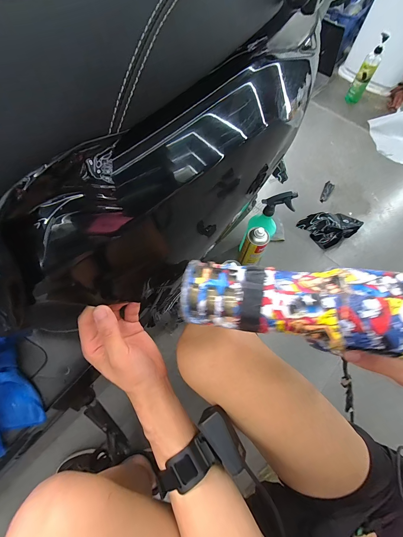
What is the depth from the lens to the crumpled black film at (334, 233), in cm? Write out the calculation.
Opposite edges: (296, 226), (363, 223)
Actual span parallel to the image plane ≈ 27.1 cm
Span in the image = √((363 − 296)² + (226 − 223)²) = 67 px
Focal length ≈ 260 px
Distance = focal length × actual span ÷ span in the image = 260 × 27.1 ÷ 67 = 105.2 cm
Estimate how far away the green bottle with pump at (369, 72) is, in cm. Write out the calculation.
Opposite edges: (387, 32), (348, 103)
Actual span parallel to the image plane ≈ 41.6 cm
Span in the image = √((387 − 348)² + (103 − 32)²) = 81 px
Distance = focal length × actual span ÷ span in the image = 260 × 41.6 ÷ 81 = 133.5 cm
